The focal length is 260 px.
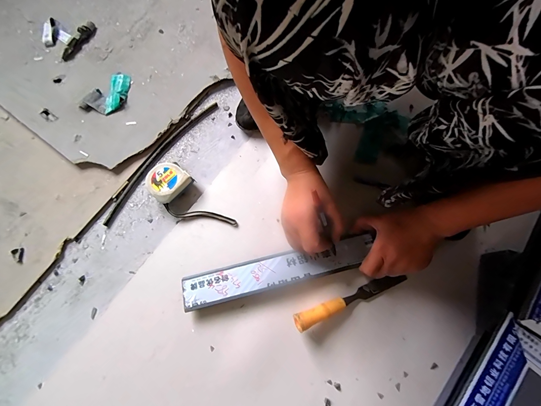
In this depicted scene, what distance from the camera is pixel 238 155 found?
0.50 m

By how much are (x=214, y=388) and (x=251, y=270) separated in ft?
0.56

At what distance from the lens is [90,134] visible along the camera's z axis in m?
0.51

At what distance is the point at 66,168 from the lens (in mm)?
501

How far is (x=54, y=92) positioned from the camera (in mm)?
551

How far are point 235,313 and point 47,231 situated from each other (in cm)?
36.1

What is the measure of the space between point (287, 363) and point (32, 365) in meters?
0.39

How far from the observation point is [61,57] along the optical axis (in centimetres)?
58.0

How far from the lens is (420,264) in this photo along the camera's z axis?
38.7cm

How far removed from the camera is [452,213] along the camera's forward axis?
13.72 inches

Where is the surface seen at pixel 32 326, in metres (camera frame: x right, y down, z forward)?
(-0.379, 0.197, 0.417)

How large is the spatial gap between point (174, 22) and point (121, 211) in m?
0.46

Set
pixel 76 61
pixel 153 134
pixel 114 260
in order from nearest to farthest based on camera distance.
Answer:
pixel 114 260 < pixel 153 134 < pixel 76 61

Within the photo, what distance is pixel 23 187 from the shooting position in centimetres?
48.2

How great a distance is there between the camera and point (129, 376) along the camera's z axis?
0.39 meters

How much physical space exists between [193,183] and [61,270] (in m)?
0.26

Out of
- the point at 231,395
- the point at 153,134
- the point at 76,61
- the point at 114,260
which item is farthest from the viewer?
the point at 76,61

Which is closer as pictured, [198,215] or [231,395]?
[231,395]

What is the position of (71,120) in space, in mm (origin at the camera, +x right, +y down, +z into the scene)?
(-399, -164, 522)

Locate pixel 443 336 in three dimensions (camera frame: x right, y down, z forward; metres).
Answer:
(0.263, 0.203, 0.397)

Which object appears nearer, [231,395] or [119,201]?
[231,395]

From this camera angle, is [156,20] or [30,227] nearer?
[30,227]

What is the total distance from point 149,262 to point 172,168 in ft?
0.54
